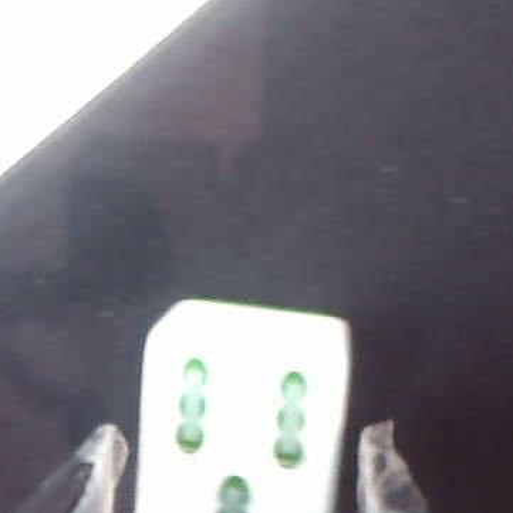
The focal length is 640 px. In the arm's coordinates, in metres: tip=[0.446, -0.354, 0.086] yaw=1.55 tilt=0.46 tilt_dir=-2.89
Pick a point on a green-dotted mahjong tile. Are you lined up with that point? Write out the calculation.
Green-dotted mahjong tile: at (245, 408)
Spot straight below the gripper: (250, 427)
Gap right in the picture ≈ -0.001 m
Gap up in the picture ≈ 0.003 m
Picture right, in the arm's axes = (cos(yaw), sin(yaw)) = (cos(1.55), sin(1.55)) = (0.021, 1.000)
Picture up, in the arm's axes = (-sin(yaw), cos(yaw)) = (-1.000, 0.021)
Move = gap right * picture right + gap up * picture up = -0.001 * (0.021, 1.000) + 0.003 * (-1.000, 0.021) = (-0.003, -0.001) m
New position = tip + move = (0.446, -0.354) + (-0.003, -0.001) = (0.443, -0.355) m
Length of the move = sqrt((-0.003)^2 + (-0.001)^2) = 0.003 m
Lined up (within 0.02 m)? 0.003 < 0.02, so yes
